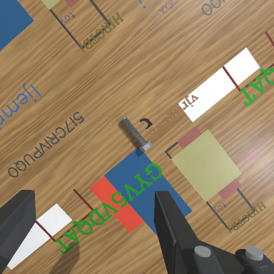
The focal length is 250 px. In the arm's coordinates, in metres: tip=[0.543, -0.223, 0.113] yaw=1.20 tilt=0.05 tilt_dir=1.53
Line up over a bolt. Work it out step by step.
Bolt: pixel (136, 135)
Going straight down, the gripper lands at: (100, 159)
Error right in the picture ≈ 0.031 m
Error up in the picture ≈ 0.022 m
Picture right, in the arm's axes = (cos(yaw), sin(yaw)) = (cos(1.20), sin(1.20)) = (0.362, 0.932)
Picture up, in the arm's axes = (-sin(yaw), cos(yaw)) = (-0.932, 0.362)
Move = error right · picture right + error up · picture up = 0.031 · (0.362, 0.932) + 0.022 · (-0.932, 0.362) = (-0.009, 0.037) m
New position = tip + move = (0.543, -0.223) + (-0.009, 0.037) = (0.534, -0.186) m
Distance to move = √((-0.009)² + 0.037²) = 0.038 m
Lined up to begin with (within 0.02 m)? 0.038 ≥ 0.02, so no
